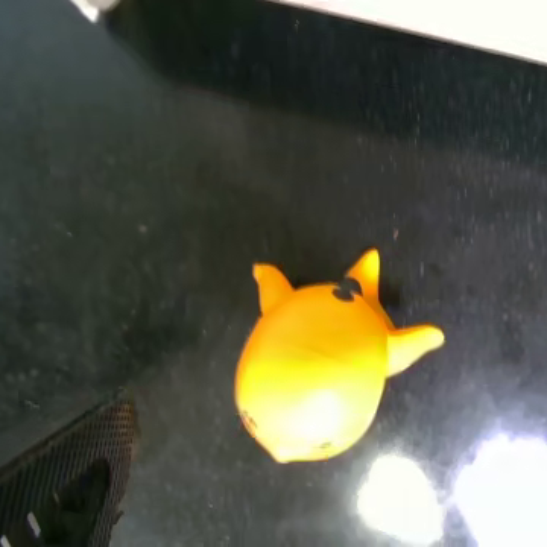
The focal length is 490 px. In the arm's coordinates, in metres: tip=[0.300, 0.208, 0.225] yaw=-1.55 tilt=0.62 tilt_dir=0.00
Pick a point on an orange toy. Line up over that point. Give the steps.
Orange toy: at (319, 373)
Spot straight below the gripper: (354, 408)
Error right in the picture ≈ -0.013 m
Error up in the picture ≈ 0.013 m
Picture right, in the arm's axes = (cos(yaw), sin(yaw)) = (cos(-1.55), sin(-1.55)) = (0.021, -1.000)
Picture up, in the arm's axes = (-sin(yaw), cos(yaw)) = (1.000, 0.021)
Move = error right * picture right + error up * picture up = -0.013 * (0.021, -1.000) + 0.013 * (1.000, 0.021) = (0.013, 0.013) m
Goal = tip + move = (0.300, 0.208) + (0.013, 0.013) = (0.313, 0.221) m
Distance to move = sqrt(0.013^2 + 0.013^2) = 0.018 m
Lined up already (within 0.02 m)? 0.018 < 0.02, so yes
